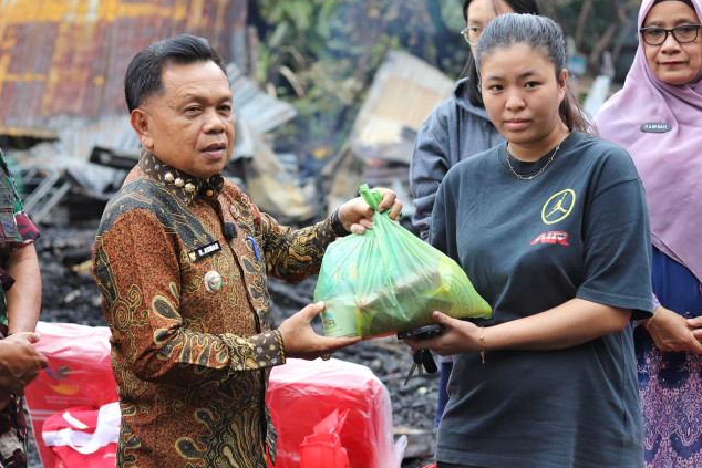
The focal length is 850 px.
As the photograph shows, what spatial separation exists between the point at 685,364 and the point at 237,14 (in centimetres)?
980

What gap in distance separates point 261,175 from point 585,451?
8513 mm

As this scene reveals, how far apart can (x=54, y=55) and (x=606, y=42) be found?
841cm

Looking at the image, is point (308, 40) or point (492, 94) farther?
point (308, 40)

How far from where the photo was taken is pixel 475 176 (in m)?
2.25

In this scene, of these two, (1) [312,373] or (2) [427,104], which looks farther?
(2) [427,104]

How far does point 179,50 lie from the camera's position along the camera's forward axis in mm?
2115

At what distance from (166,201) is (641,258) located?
45.6 inches

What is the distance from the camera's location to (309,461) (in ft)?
9.48

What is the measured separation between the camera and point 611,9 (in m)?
13.4

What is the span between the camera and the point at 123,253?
2.03 meters

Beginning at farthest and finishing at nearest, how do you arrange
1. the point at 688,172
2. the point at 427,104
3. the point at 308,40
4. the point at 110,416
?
1. the point at 308,40
2. the point at 427,104
3. the point at 110,416
4. the point at 688,172

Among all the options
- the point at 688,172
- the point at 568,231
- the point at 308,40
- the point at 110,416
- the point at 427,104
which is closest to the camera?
the point at 568,231

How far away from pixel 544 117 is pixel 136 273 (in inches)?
41.8

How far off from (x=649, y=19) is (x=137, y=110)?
1.71 meters

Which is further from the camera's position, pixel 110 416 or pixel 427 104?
pixel 427 104

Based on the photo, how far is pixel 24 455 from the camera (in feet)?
8.46

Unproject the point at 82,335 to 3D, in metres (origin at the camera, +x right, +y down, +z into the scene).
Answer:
(-1.13, 0.43, 3.58)

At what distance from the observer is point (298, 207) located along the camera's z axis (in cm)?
1017

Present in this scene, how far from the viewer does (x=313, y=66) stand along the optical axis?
44.8 ft

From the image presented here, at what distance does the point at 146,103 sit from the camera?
2.13 m

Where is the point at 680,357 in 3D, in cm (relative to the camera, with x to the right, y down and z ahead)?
(105, 39, 273)

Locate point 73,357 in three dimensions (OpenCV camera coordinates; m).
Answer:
(-1.14, 0.51, 3.49)
